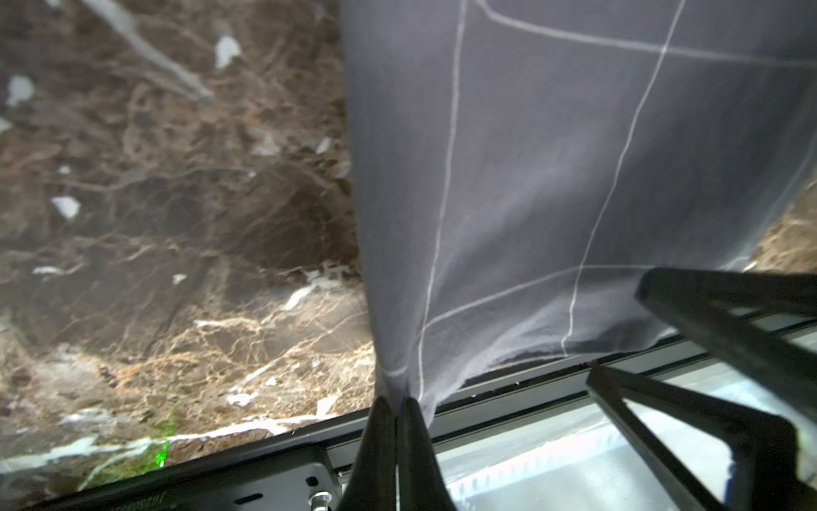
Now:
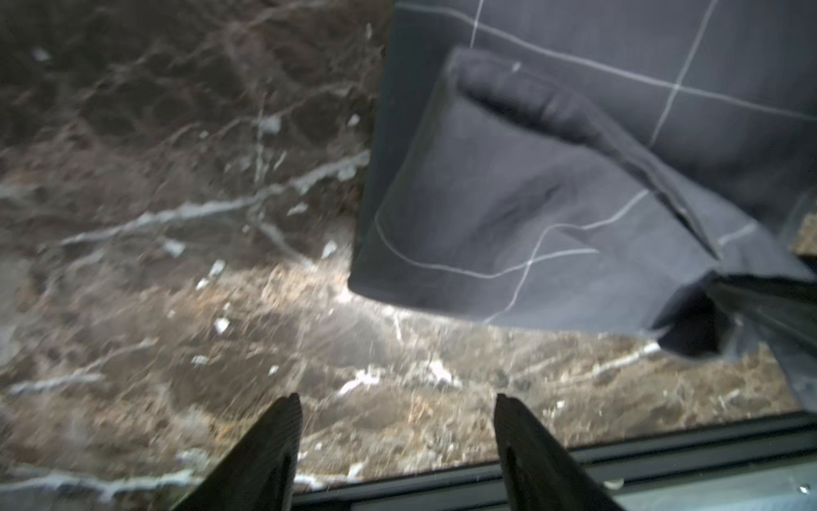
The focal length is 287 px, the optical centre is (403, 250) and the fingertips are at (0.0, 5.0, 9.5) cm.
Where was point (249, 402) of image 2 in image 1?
[153, 332]
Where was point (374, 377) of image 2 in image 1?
[332, 281]
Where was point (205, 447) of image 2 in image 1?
[103, 405]
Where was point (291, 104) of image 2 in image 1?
out of view
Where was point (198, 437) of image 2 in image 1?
[88, 392]
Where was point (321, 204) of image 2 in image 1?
out of view
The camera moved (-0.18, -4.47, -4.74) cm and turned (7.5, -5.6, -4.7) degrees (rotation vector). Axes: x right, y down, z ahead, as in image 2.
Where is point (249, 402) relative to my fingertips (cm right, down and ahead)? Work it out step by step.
Same point in image 1: (153, 332)
Lens distortion: small
With the camera's turn undone = (153, 332) rotated by (-7.5, 5.6, 4.7) degrees = (183, 347)
Disparity in x = 183 - 249 = -66 px
Pixels from centre = 183 - 403 = -220 px
Depth = (focal length * move right - pixels from centre * move ahead) / disparity = (287 * (-0.18) - (-220) * (-4.74)) / (-66) = (-51.66 - 1042.8) / (-66) = -1094.46 / (-66) = 16.6 cm
Right of the camera: about -9.0 cm
Down from the camera: about 8.2 cm
Offset = (right, down, depth) - fingertips = (-9.0, 8.2, 16.6) - (0.0, 5.0, 9.5) = (-9.0, 3.2, 7.1) cm
Is that point where the fingertips would close? no
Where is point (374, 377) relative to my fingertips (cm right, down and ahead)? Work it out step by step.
Same point in image 1: (332, 281)
Lens distortion: small, but non-square pixels can throw off triangulation
Depth: about 16.9 cm
Right of the camera: about -1.7 cm
Down from the camera: about 7.1 cm
Offset = (right, down, depth) - fingertips = (-1.7, 7.1, 16.9) - (0.0, 5.0, 9.5) = (-1.7, 2.1, 7.4) cm
Is that point where the fingertips would close? no
